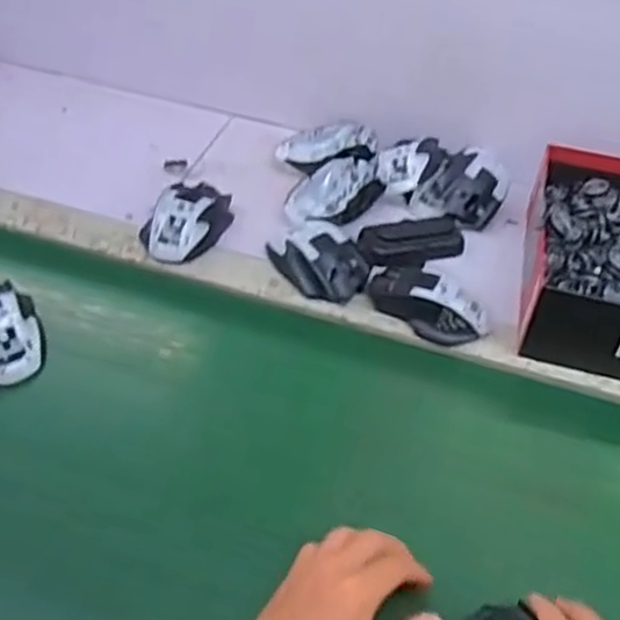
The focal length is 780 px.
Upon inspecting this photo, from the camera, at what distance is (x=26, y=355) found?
0.665 metres

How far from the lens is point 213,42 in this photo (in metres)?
1.120

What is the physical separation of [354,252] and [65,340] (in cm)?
28.2

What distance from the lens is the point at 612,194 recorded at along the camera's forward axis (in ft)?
2.571

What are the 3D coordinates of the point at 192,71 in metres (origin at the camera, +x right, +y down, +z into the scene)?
(-0.177, -0.361, 1.134)

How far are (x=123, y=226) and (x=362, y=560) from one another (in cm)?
44.7

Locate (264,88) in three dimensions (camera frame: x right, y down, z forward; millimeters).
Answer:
(-71, -344, 1167)

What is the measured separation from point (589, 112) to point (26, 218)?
791 millimetres

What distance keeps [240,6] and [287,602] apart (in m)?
0.869

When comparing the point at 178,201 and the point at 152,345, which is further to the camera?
the point at 178,201

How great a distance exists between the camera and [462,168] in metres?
0.832

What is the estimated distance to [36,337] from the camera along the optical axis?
2.215ft

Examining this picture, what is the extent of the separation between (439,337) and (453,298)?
3.8 centimetres

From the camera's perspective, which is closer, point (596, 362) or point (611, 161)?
point (596, 362)

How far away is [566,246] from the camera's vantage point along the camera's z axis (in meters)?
0.742

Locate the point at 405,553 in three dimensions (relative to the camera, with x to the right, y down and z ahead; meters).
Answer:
(0.063, 0.156, 0.528)

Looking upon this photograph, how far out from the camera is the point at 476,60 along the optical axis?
1.142 meters

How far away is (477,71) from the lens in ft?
3.770

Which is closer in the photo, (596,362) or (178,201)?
(596,362)

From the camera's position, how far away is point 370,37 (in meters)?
1.142

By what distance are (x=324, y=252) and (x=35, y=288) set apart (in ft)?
0.888
